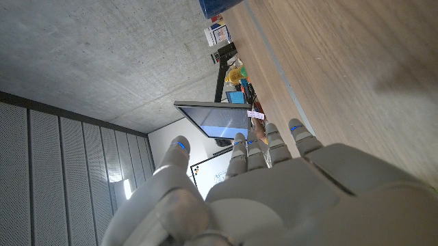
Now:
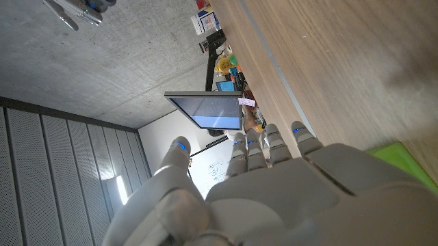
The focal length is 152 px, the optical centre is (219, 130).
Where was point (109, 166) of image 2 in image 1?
[118, 169]
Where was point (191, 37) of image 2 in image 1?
[203, 48]
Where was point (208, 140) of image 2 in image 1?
[215, 149]
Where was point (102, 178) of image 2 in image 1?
[111, 180]
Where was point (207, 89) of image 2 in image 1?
[217, 99]
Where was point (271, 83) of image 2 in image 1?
[281, 100]
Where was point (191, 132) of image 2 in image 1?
[198, 140]
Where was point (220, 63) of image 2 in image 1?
[231, 74]
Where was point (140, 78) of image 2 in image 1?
[153, 86]
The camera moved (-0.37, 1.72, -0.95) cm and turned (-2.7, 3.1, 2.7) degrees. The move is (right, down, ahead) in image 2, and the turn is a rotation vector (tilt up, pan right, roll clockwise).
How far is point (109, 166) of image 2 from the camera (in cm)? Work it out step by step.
Same point in image 1: (118, 169)
Lens distortion: small
With the camera's turn undone = (118, 169) rotated by (2.7, -3.1, -2.7) degrees = (109, 168)
Shift in y = 168 - 166 = 2 px, too small to triangulate
Depth by eye ≈ 180.7 cm
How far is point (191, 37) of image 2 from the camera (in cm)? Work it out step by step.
Same point in image 1: (203, 48)
Lens distortion: small, but non-square pixels can throw off triangulation
Depth by eye ≈ 137.0 cm
